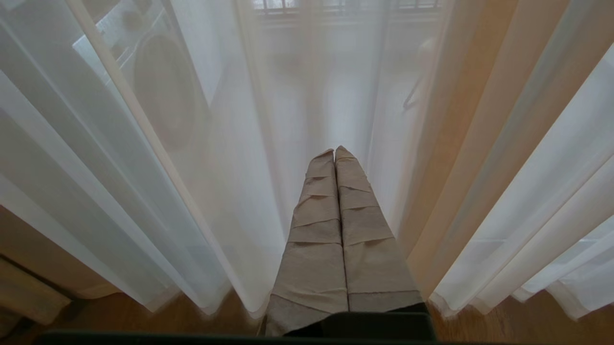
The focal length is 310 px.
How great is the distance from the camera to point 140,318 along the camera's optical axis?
1.156 meters

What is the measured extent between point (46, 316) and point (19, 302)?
11.2 cm

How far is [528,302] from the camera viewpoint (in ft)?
3.561

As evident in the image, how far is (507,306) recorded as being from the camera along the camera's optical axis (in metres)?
1.082

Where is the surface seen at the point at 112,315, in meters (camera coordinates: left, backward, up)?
(0.753, -1.168, -0.541)

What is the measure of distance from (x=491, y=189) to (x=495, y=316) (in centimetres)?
74.4

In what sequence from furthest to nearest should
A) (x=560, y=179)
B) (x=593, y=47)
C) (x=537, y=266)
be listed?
(x=537, y=266), (x=560, y=179), (x=593, y=47)

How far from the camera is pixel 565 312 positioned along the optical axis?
1.061m

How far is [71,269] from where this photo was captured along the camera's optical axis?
1019mm

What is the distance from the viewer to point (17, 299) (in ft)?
3.485

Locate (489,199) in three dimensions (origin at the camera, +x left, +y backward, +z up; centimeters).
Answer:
(-34.4, -58.9, -4.9)

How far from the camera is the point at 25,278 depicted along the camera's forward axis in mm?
1065

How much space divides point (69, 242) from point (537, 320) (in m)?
1.485

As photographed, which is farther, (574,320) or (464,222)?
(574,320)

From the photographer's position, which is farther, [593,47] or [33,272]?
[33,272]

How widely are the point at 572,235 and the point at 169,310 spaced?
1287mm

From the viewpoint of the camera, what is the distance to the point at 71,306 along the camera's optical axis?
46.98 inches

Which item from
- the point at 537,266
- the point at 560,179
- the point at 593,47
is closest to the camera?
the point at 593,47

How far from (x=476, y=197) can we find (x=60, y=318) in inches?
58.59

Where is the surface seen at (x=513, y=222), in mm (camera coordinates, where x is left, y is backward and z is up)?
(-465, -701, -111)

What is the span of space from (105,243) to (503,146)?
3.344 feet

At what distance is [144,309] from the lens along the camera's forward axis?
3.846 feet
